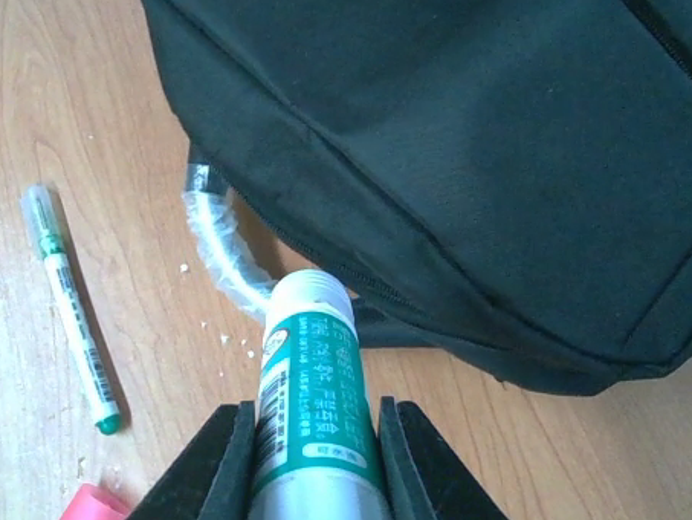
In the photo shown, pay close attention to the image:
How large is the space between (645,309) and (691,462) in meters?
0.13

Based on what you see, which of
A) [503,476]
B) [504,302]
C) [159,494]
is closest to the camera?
[159,494]

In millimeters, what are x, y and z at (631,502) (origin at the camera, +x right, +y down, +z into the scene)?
(127, 107, 279)

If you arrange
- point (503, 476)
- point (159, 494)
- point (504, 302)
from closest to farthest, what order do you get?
point (159, 494) < point (504, 302) < point (503, 476)

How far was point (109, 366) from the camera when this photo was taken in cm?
29.0

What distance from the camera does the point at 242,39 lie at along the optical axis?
8.19 inches

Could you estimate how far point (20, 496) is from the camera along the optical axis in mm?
275

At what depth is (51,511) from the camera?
0.27m

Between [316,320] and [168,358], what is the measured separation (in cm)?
19.5

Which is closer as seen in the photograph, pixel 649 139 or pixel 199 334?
pixel 649 139

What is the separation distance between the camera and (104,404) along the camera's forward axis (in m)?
0.28

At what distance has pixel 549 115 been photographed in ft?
0.67

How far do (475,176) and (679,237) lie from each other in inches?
2.70

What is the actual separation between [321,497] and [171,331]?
0.23 m

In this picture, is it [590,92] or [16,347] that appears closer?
[590,92]

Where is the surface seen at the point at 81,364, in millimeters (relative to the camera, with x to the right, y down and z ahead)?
(-126, 50, 280)

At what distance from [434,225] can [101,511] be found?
0.635 ft

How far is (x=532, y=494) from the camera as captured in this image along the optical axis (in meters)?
0.28

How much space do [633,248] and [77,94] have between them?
0.29 meters

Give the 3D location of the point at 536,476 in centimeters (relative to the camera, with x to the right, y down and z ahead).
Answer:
(8.6, 9.7, 28.1)

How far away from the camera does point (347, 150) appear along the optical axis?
19.6 cm

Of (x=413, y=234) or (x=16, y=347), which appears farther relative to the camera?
(x=16, y=347)

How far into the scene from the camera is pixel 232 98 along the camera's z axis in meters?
0.21
